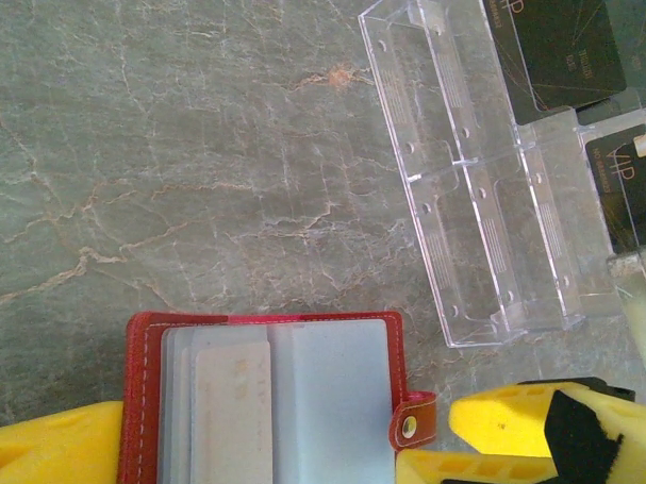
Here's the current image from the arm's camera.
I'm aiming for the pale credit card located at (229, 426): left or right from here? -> left
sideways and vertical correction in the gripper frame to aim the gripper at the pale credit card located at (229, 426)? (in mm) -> left 36 mm; down 35 mm
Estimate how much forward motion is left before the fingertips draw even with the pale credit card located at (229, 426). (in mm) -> 27 mm
